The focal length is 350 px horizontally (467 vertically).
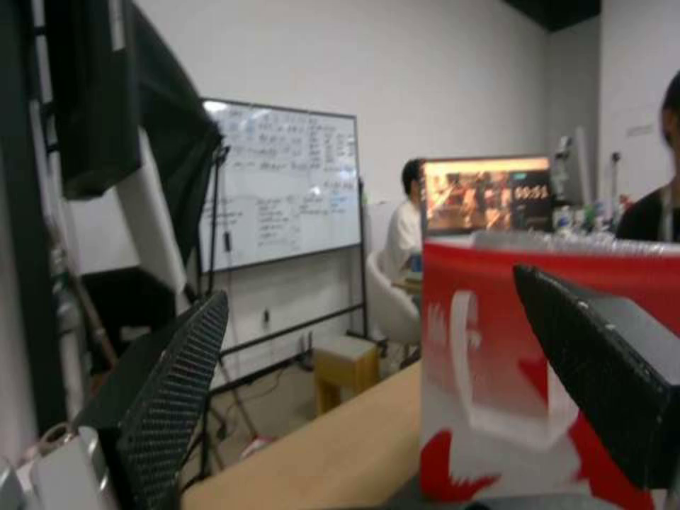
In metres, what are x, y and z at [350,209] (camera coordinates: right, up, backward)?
(0.107, 0.341, -3.199)

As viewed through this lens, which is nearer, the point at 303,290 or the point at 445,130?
the point at 303,290

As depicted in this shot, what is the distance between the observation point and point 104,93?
0.472 metres

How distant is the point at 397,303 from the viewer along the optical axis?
2.201 meters

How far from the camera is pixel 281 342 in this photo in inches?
119.28

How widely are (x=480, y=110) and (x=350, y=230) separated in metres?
2.585

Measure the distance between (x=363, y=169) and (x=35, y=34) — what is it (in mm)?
2941

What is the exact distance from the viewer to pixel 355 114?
10.834ft

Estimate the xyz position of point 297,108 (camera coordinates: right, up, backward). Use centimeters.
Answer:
(-34.1, 94.1, -289.1)

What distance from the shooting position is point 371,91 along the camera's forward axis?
3410 millimetres

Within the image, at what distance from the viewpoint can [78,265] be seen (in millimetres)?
2115

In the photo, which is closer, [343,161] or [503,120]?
[343,161]

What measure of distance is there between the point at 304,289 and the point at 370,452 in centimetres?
255.2

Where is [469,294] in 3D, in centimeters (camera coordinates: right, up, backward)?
(15.7, -3.2, -41.2)

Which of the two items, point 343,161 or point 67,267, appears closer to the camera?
point 67,267

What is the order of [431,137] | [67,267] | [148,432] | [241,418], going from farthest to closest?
[431,137], [241,418], [67,267], [148,432]

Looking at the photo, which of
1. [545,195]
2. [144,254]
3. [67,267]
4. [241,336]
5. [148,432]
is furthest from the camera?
[241,336]

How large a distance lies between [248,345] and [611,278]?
108.17 inches

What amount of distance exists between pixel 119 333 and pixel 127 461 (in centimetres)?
256.1

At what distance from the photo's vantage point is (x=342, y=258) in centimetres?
341.3

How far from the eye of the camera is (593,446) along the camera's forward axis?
334mm

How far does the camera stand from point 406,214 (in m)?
2.335

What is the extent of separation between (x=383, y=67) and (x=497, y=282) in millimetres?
3466
